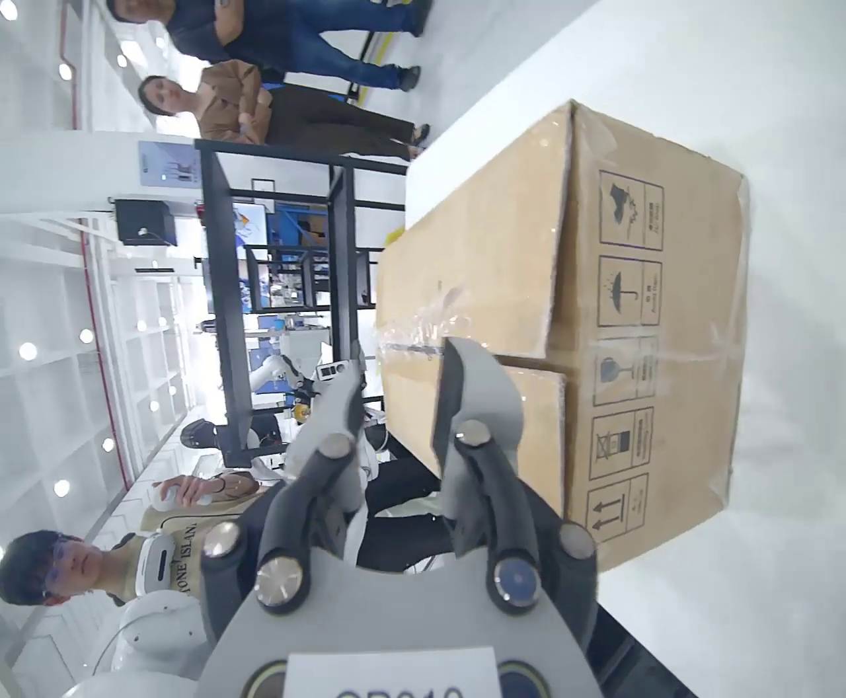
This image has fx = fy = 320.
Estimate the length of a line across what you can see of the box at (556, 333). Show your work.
Actual size ≈ 35.5 cm
Edge pixels: (377, 326), (744, 342)
Size in the image = √((744 − 377)² + (342 − 326)²) = 367 px
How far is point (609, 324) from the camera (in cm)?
16.0
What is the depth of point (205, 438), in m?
1.507
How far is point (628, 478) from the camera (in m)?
0.174
